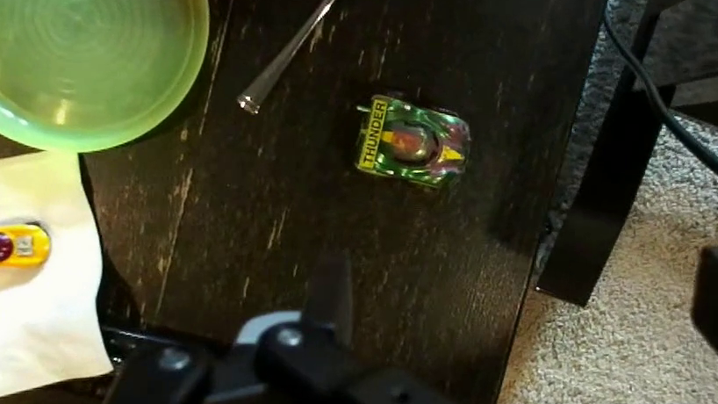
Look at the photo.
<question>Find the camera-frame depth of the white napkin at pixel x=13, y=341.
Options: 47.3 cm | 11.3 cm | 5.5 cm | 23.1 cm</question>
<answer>47.3 cm</answer>
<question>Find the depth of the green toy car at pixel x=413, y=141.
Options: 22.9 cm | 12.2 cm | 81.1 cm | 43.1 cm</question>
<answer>43.1 cm</answer>
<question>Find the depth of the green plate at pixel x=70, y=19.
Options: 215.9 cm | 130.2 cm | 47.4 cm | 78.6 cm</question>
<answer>47.4 cm</answer>
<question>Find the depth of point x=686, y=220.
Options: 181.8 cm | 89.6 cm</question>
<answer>89.6 cm</answer>
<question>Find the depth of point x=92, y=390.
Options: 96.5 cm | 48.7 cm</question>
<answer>48.7 cm</answer>
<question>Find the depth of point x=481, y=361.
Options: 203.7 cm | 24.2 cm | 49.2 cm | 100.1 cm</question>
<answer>49.2 cm</answer>
